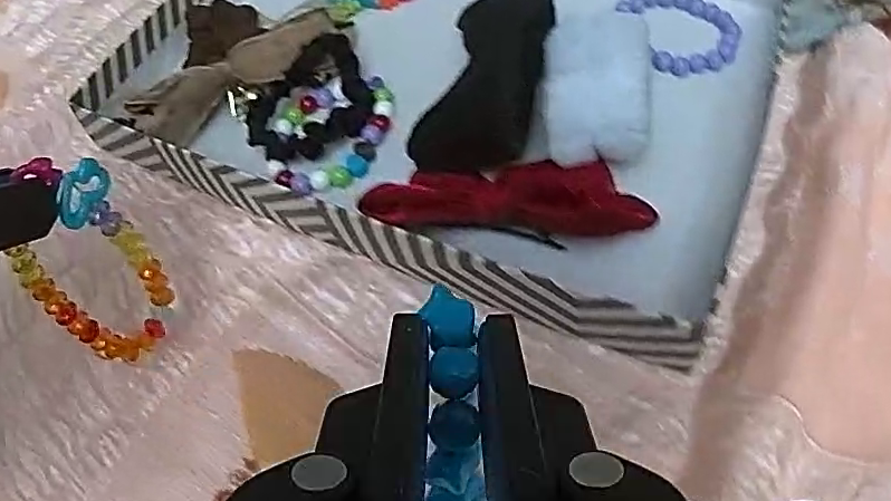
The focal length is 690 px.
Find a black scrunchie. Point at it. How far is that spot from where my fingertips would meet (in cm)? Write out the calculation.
Where the fingertips would meet: pixel (443, 351), depth ~ 12.9 cm
Black scrunchie: pixel (334, 48), depth ~ 34.0 cm
Forward = object depth - fingertip depth = 34.0 - 12.9 = 21.1 cm
Right of the fingertips ~ -5.3 cm
Down from the fingertips ~ -9.4 cm
Total distance = sqrt(forward**2 + right**2 + down**2) = sqrt(21.1**2 + (-5.3)**2 + (-9.4)**2) = 23.7 cm
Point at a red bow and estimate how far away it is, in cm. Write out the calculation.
Position in the image: (552, 199)
Opposite edges: (361, 198), (640, 198)
Span in the image = 640 - 361 = 279 px
Actual span ~ 10.7 cm
Depth = focal length * actual span / span in the image = 690 * 10.7 / 279 = 26.5 cm
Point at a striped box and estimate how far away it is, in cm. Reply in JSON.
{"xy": [663, 339], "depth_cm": 21.3}
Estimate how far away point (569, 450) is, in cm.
8.5
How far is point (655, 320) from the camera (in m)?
0.21
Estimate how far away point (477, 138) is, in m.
0.28
